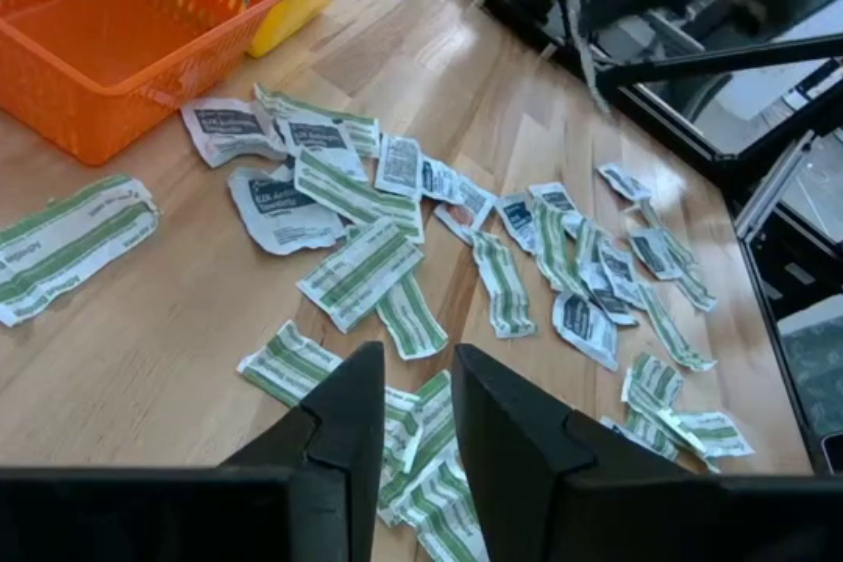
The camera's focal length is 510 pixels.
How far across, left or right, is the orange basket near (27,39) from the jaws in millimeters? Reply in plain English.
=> About 136 millimetres left.
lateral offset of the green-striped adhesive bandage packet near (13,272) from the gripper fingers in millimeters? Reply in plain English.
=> Maybe 148 millimetres left.
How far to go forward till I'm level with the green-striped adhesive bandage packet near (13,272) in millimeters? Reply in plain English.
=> Looks like 85 millimetres.
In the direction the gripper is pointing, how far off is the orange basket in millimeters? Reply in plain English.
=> 104 millimetres from the fingertips.
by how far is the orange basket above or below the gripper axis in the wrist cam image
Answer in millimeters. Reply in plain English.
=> Should be 77 millimetres up.
